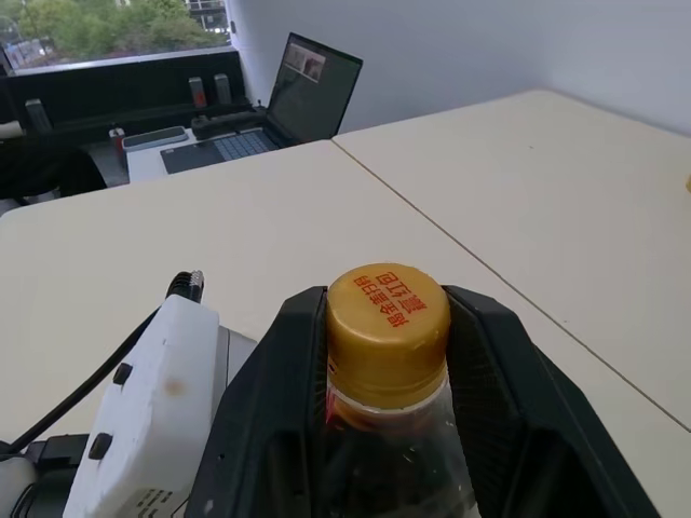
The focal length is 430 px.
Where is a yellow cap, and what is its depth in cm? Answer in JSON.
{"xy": [387, 310], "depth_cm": 8.7}
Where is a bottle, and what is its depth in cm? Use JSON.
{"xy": [394, 464], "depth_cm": 9.5}
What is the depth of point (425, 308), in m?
0.088
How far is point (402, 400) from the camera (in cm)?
8.7
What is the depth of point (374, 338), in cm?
8.0
